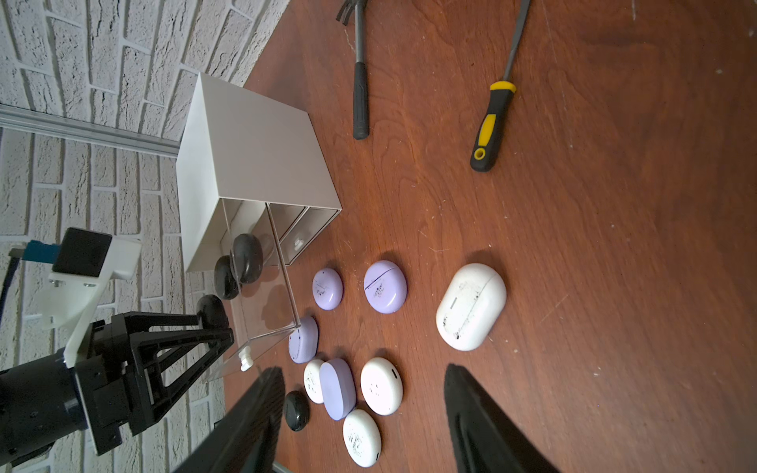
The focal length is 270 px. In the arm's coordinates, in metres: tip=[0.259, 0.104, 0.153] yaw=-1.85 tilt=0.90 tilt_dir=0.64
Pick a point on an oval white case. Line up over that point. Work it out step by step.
Oval white case: pixel (470, 306)
Where the gripper would land: (498, 314)
Error right in the image ≈ -0.016 m
Error up in the image ≈ 0.004 m
Image right, in the arm's axes = (cos(yaw), sin(yaw)) = (cos(-1.85), sin(-1.85)) = (-0.276, -0.961)
Image up, in the arm's axes = (-sin(yaw), cos(yaw)) = (0.961, -0.276)
Move = error right × image right + error up × image up = -0.016 × (-0.276, -0.961) + 0.004 × (0.961, -0.276) = (0.008, 0.014) m
New position = tip + move = (0.259, 0.104) + (0.008, 0.014) = (0.267, 0.118) m
Distance to move = √(0.008² + 0.014²) = 0.016 m
Lined up already (within 0.02 m)? 0.016 < 0.02, so yes
